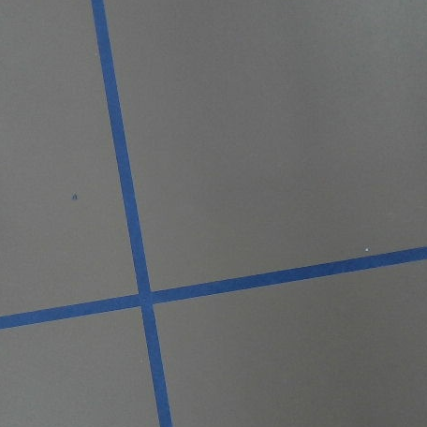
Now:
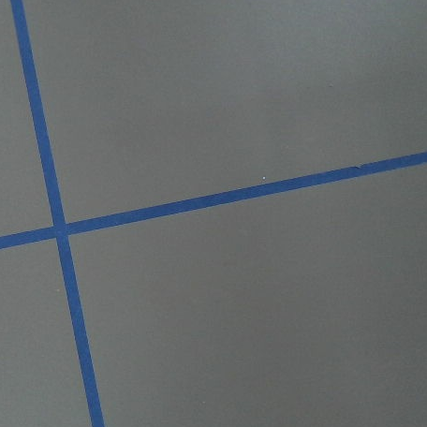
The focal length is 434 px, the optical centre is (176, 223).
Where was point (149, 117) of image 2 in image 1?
[242, 180]
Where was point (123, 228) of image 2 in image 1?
[210, 299]
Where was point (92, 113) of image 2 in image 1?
[181, 175]
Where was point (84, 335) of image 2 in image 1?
[167, 409]
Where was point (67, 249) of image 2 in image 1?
[152, 318]
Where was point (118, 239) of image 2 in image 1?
[205, 310]
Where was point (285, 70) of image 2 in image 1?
[395, 130]
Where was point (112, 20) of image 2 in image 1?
[206, 74]
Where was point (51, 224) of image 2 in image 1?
[135, 291]
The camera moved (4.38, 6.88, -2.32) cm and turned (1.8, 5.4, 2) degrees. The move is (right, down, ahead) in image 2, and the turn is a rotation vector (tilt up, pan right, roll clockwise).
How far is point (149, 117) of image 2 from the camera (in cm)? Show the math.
In image 1: (242, 180)
Lens distortion: small
Without the rotation = (242, 180) rotated by (-1.8, -5.4, -2) degrees = (199, 193)
Disparity in y = 193 - 117 = 76 px
Pixels from centre = 193 - 223 = -30 px
Depth = (focal length * move down - pixels from centre * move ahead) / disparity = (434 * 6.88 - (-30) * (-2.32)) / 76 = (2985.92 - 69.6) / 76 = 2916.32 / 76 = 38.4 cm
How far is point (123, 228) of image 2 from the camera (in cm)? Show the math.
In image 1: (210, 299)
Lens distortion: small
Without the rotation = (210, 299) rotated by (-1.8, -5.4, -2) degrees = (172, 312)
Disparity in y = 312 - 228 = 84 px
Pixels from centre = 312 - 223 = 89 px
Depth = (focal length * move down - pixels from centre * move ahead) / disparity = (434 * 6.88 - 89 * (-2.32)) / 84 = (2985.92 - (-206.48)) / 84 = 3192.4 / 84 = 38.0 cm
